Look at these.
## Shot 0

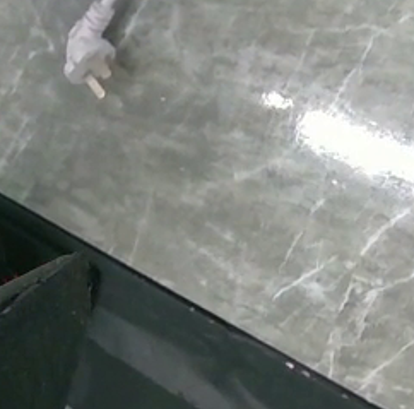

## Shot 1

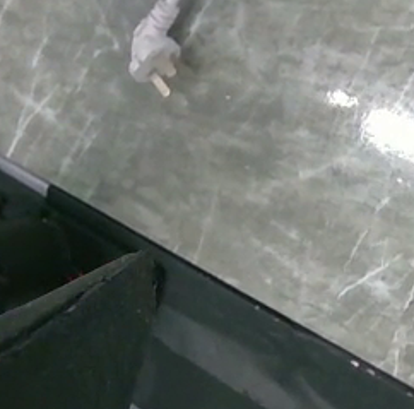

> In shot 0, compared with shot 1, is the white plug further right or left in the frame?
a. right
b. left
b.
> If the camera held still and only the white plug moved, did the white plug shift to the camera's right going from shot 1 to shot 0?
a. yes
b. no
b.
